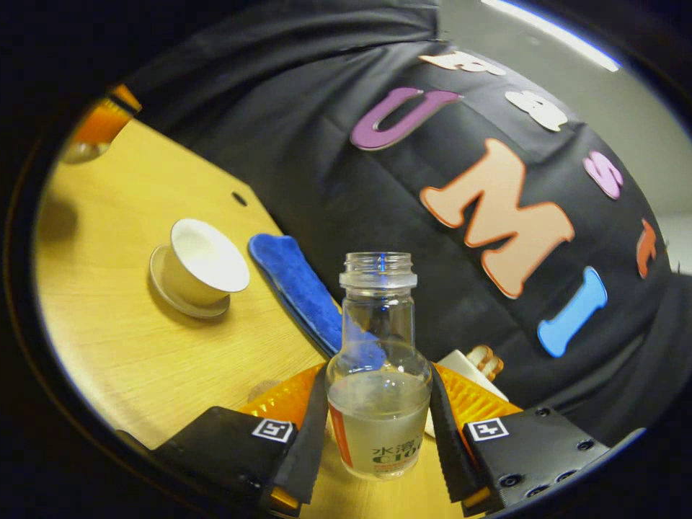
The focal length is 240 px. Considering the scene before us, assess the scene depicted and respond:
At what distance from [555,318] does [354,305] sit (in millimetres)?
626

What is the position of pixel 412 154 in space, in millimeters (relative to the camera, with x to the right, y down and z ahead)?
(164, -315, 529)

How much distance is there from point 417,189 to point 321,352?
45.6cm

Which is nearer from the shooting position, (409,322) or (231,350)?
(409,322)

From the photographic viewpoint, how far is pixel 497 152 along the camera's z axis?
453 millimetres

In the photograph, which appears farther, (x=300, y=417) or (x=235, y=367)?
(x=235, y=367)

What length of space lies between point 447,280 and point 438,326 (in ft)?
0.42

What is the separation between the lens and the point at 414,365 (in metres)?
0.10

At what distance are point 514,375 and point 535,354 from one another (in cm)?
8.9

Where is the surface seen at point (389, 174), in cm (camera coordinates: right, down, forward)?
(10.4, -24.6, 54.3)

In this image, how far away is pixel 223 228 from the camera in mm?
428

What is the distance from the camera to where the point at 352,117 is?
0.56m

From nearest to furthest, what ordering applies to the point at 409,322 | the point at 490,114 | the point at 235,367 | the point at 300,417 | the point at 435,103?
the point at 300,417, the point at 409,322, the point at 235,367, the point at 435,103, the point at 490,114

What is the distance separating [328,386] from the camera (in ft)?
0.34

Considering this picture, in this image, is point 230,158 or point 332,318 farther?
point 230,158

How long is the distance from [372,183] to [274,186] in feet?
0.92

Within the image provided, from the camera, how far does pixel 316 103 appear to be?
0.56 m

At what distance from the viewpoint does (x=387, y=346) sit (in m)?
0.10

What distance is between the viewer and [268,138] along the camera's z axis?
1.856 feet

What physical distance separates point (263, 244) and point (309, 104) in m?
0.52

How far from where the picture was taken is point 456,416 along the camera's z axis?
67 millimetres

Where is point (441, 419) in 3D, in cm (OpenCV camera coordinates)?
(3.8, 8.0, 7.1)

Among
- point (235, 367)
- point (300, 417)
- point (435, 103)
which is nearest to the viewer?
point (300, 417)
